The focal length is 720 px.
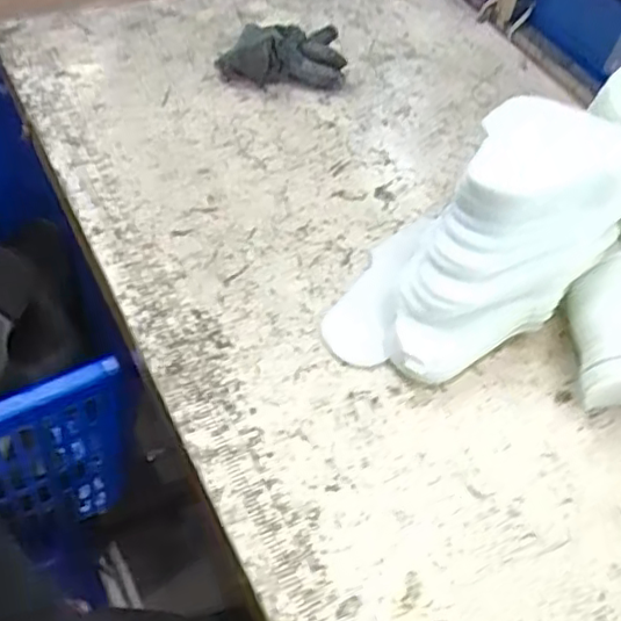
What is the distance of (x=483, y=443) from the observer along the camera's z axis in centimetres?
50.1

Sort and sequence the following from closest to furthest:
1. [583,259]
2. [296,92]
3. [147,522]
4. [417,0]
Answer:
[583,259]
[296,92]
[417,0]
[147,522]

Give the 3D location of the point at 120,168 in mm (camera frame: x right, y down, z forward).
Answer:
(-166, -123, 628)

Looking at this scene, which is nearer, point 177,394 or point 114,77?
point 177,394

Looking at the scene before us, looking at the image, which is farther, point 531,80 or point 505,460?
point 531,80

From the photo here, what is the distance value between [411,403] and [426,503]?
75mm

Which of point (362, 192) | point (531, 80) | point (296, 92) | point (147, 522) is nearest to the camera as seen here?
point (362, 192)

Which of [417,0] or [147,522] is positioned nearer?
[417,0]

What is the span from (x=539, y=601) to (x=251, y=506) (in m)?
0.183

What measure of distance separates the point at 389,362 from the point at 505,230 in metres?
0.125

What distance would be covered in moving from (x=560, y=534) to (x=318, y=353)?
20.1cm

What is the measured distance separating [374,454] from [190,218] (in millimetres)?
252

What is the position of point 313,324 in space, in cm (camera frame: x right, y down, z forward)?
(0.3, 1.1, 54.7)

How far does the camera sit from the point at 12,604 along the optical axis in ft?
0.912

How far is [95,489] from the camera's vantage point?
35.18 inches

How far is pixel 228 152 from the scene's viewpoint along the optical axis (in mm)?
663

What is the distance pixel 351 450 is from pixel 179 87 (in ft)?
1.368

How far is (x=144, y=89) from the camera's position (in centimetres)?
70.8

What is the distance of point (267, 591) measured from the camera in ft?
1.377

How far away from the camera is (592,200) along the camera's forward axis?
525 millimetres

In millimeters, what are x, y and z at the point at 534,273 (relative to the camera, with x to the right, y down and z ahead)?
(161, -27, 526)

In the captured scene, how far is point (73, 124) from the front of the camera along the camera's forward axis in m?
0.662

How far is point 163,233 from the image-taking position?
1.923ft
